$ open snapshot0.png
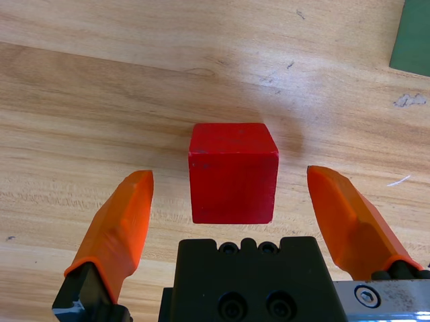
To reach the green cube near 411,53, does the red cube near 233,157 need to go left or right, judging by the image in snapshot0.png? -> right
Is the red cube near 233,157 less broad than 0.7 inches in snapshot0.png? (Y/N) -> N
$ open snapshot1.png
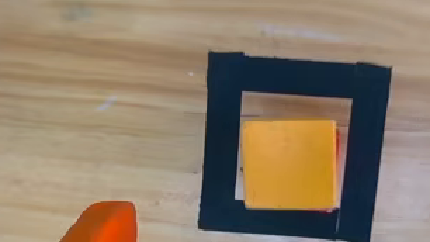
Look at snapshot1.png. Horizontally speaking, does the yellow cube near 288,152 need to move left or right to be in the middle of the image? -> left
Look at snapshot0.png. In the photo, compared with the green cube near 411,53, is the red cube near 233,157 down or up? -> down
